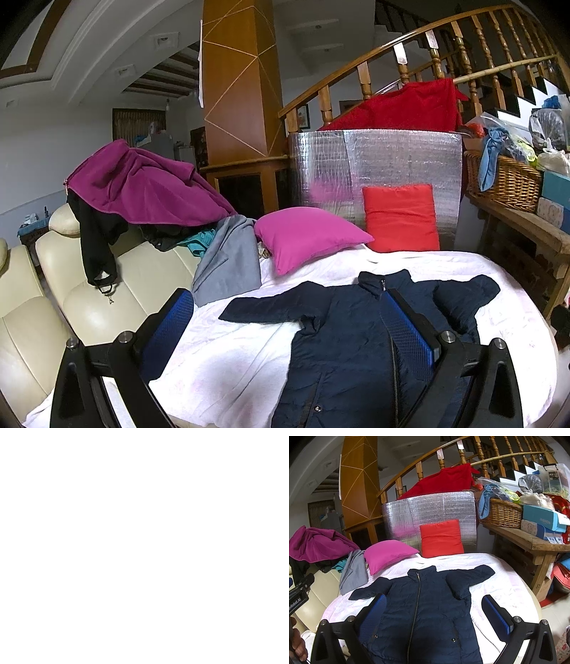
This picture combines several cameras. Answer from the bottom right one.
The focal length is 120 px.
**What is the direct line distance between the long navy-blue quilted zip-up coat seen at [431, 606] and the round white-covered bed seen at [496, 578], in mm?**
427 millimetres

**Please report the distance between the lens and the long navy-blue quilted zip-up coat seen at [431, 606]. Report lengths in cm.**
45.4 centimetres

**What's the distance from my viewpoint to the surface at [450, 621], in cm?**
36.6 centimetres

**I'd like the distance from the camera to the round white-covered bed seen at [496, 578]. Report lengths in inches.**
23.2 inches

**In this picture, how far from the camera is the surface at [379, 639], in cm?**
31.1 centimetres

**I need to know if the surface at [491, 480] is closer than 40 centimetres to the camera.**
no

